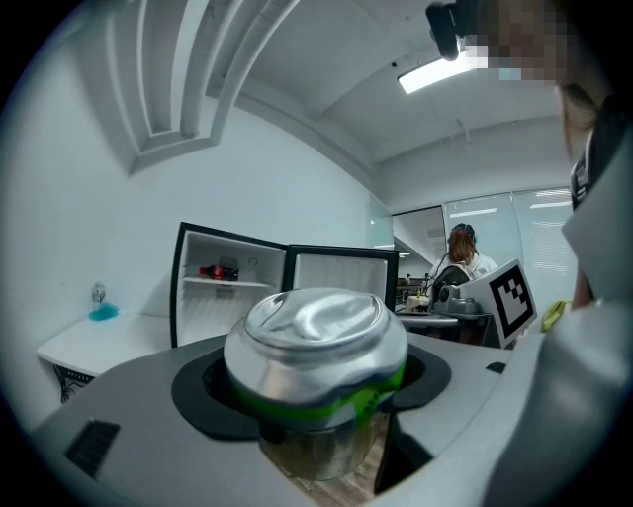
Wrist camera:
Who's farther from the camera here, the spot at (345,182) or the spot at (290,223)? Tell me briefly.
Looks like the spot at (345,182).
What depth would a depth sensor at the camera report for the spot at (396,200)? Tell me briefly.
Roughly 2.38 metres.
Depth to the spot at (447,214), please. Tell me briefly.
Approximately 1.87 metres.
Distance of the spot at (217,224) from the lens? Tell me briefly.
Around 0.85 metres.
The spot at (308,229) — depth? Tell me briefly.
It's roughly 1.33 metres from the lens.
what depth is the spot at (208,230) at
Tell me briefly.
I'd estimate 0.43 metres.
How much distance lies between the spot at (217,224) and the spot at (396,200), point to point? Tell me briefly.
Just about 2.67 metres.
